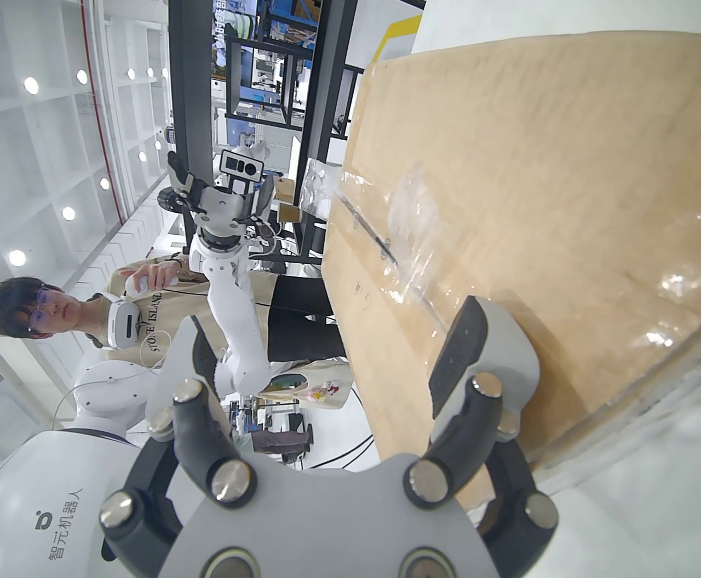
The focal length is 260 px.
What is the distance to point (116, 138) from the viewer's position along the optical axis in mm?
3818

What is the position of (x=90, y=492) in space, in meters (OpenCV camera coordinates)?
(-0.320, 0.260, 0.298)

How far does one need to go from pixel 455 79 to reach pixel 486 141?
0.161 feet

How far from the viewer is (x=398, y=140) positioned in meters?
0.195

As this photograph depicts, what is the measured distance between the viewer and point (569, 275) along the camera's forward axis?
85mm

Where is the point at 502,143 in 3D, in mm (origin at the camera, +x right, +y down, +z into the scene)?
(68, -61, 111)

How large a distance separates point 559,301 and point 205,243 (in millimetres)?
466

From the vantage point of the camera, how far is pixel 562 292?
0.087 metres

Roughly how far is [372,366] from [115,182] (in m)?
5.565

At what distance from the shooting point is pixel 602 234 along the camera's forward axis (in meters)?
0.076

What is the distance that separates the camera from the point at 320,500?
0.051m

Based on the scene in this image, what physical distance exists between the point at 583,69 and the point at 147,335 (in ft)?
3.385

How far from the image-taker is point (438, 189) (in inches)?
5.98

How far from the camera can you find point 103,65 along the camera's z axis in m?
3.380

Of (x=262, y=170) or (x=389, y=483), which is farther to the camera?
(x=262, y=170)

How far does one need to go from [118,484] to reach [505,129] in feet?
1.773

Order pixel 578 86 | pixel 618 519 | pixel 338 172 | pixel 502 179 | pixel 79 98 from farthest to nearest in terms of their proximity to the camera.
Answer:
pixel 79 98, pixel 338 172, pixel 618 519, pixel 502 179, pixel 578 86

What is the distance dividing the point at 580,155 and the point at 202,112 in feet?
2.856

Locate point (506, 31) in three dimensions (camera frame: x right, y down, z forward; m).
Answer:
(0.185, -0.293, 0.278)

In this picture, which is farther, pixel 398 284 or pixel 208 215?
pixel 208 215

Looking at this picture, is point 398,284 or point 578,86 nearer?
point 578,86

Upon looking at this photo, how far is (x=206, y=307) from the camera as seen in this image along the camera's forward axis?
0.865 meters

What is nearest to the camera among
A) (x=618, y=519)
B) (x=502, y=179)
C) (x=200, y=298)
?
(x=502, y=179)
